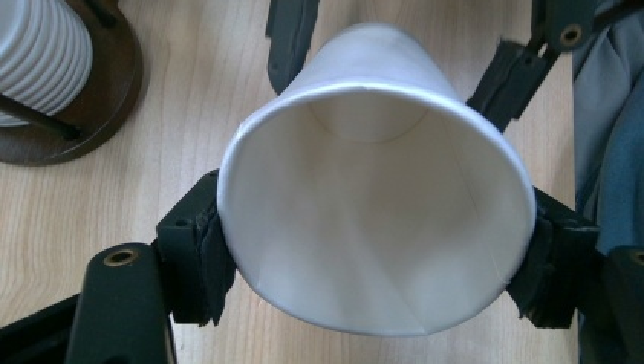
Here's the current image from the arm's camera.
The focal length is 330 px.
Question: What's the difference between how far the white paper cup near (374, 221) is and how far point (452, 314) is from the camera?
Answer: 0.027 meters

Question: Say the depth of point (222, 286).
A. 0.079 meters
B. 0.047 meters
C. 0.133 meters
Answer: A.

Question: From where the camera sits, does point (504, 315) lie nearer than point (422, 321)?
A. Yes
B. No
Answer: B.

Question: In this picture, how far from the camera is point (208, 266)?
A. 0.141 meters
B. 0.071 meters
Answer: B.

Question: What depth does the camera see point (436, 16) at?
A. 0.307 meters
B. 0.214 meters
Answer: B.

